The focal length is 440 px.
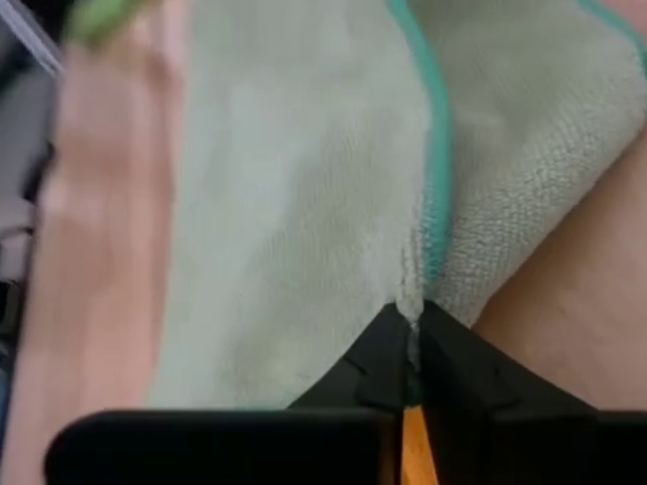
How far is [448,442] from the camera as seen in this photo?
0.075 m

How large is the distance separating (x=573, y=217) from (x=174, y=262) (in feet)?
0.631

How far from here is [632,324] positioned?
0.110 metres

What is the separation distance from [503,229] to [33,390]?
334mm

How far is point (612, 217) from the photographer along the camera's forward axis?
0.398 ft

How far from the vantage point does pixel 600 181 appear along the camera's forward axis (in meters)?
0.127

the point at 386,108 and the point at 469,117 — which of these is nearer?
the point at 469,117

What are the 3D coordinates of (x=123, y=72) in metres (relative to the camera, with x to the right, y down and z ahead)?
(-0.173, -0.149, 0.398)

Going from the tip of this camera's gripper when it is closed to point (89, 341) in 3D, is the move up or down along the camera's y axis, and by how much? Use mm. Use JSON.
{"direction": "down", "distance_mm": 44}

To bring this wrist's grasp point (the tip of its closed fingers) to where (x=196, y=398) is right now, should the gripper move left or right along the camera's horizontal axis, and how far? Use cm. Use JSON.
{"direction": "left", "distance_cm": 7.5}

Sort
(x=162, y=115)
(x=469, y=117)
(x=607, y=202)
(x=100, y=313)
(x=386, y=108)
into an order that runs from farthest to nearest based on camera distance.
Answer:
(x=162, y=115) → (x=100, y=313) → (x=386, y=108) → (x=469, y=117) → (x=607, y=202)

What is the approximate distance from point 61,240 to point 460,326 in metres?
0.364

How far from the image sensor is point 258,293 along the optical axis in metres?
0.186

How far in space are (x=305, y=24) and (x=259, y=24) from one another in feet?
0.143

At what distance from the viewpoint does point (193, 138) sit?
26.8 centimetres

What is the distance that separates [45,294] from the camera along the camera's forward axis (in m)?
0.351

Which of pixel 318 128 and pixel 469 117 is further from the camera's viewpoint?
pixel 318 128

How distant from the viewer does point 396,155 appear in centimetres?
15.7

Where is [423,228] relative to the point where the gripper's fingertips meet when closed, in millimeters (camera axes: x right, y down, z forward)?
(8, -23, 16)

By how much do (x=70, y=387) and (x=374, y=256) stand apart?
0.789ft

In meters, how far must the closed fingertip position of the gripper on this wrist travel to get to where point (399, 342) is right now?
0.028

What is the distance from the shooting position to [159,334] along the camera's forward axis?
24.6 centimetres

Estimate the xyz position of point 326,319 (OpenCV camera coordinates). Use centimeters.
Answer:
(0.2, 2.8, 15.7)

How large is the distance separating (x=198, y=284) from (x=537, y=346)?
0.156 m

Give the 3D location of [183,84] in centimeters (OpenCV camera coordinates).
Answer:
(-9.7, -11.1, 31.7)

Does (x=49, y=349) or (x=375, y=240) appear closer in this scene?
(x=375, y=240)

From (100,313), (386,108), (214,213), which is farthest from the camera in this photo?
(100,313)
